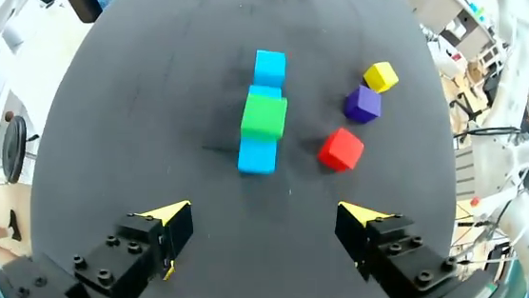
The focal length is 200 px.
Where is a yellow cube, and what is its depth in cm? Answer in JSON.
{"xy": [380, 77], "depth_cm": 21.4}
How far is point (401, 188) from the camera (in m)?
0.201
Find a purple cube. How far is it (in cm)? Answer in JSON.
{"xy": [362, 104], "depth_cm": 19.3}
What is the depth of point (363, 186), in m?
0.197
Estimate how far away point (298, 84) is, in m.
0.226
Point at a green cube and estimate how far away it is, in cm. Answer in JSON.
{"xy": [264, 120], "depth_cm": 14.4}
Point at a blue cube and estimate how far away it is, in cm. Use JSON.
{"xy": [269, 68], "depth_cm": 19.3}
